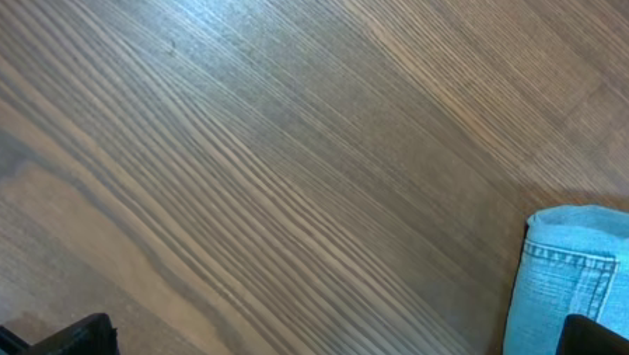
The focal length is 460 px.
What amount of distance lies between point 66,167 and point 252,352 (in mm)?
204

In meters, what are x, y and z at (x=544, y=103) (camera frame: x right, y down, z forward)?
(0.180, -0.058, 0.344)

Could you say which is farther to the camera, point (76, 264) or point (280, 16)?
point (76, 264)

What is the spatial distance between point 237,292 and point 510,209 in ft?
0.748

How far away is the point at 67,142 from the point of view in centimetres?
35.1

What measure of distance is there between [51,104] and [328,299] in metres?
0.257

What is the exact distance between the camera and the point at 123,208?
0.357 meters

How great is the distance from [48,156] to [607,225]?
434mm

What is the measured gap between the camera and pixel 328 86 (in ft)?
1.127

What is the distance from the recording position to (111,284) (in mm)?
366

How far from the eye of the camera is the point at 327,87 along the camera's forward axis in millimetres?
344

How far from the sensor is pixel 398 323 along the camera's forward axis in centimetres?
36.8

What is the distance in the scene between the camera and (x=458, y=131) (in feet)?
1.139

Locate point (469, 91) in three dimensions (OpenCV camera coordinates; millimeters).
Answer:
(120, -66, 343)

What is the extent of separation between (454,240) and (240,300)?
0.584 ft

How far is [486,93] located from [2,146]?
0.369 meters

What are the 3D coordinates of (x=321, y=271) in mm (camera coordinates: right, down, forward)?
(6, 75, 363)

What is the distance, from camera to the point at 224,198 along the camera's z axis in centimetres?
35.6

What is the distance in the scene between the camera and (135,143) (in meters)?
0.351
